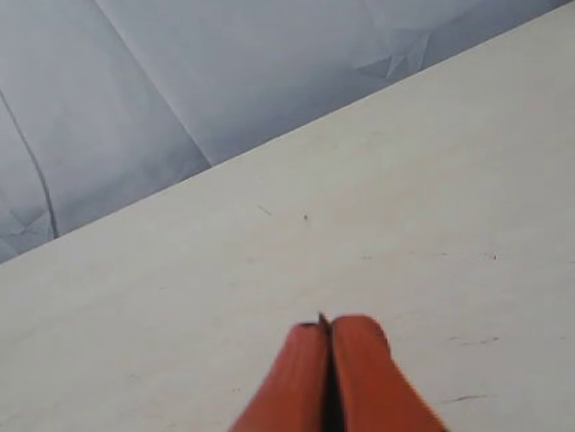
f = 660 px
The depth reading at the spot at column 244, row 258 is 53.6cm.
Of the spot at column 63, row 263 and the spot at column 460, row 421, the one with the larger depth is the spot at column 63, row 263.
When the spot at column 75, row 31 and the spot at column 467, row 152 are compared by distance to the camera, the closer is the spot at column 467, row 152.
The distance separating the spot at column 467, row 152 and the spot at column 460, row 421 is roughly 25.2cm.
